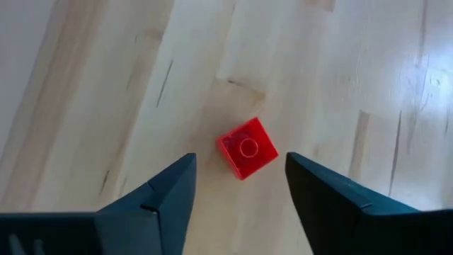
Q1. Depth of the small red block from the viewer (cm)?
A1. The depth is 15.6 centimetres.

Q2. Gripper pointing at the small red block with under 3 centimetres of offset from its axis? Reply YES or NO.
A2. YES

